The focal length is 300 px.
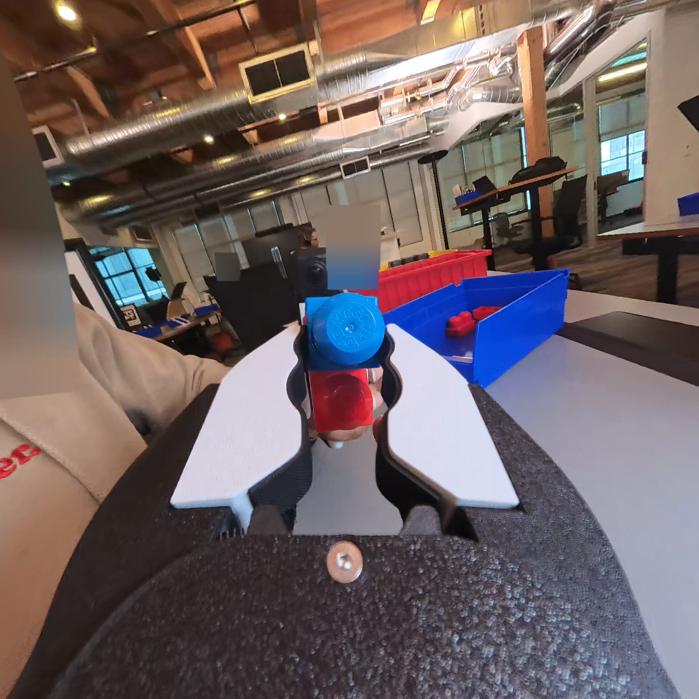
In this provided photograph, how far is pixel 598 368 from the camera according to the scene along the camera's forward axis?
1.313 ft

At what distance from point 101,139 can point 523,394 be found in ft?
14.659

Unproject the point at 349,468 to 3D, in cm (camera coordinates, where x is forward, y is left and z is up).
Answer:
(34.0, 0.0, -13.3)

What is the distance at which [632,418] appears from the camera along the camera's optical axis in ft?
0.994

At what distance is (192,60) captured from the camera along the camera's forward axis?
290.4cm

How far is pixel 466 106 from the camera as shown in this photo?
15.508 ft

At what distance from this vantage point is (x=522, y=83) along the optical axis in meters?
3.671

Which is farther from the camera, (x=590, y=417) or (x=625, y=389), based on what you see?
(x=625, y=389)

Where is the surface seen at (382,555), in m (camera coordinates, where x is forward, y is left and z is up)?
(0.050, -0.005, -0.034)

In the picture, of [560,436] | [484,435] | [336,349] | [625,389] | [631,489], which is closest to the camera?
[484,435]

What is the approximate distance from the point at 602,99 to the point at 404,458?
693.8 centimetres

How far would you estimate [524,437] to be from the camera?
77 mm

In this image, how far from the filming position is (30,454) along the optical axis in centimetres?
22.1

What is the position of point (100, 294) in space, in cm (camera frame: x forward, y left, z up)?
(70.3, 58.2, 12.9)

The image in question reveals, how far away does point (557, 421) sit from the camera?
1.070 feet

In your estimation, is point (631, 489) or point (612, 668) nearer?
point (612, 668)

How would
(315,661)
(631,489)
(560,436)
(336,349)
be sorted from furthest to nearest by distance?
(560,436), (631,489), (336,349), (315,661)

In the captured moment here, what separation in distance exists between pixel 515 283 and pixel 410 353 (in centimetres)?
58.6

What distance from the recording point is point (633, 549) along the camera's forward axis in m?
0.197

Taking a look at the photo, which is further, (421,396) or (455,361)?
(455,361)

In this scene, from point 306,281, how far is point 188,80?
15.773ft

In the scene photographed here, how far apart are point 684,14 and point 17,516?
6075 millimetres

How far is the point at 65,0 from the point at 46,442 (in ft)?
12.830
